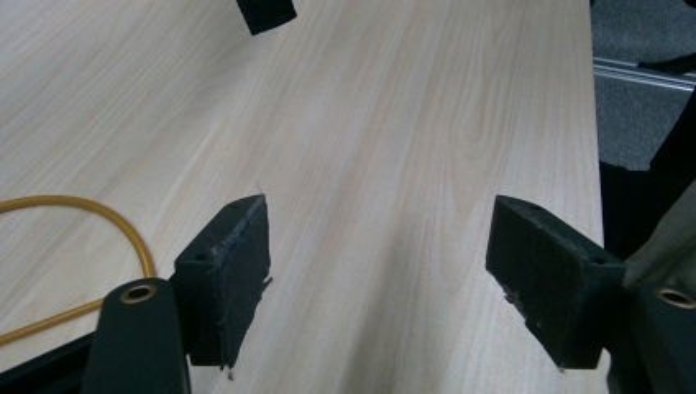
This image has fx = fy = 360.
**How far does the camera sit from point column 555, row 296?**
I'd estimate 76 millimetres.

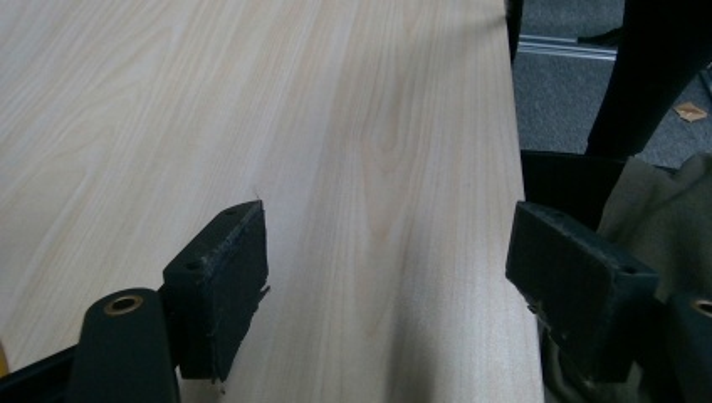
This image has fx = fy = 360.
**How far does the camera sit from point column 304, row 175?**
I'd estimate 191 millimetres.

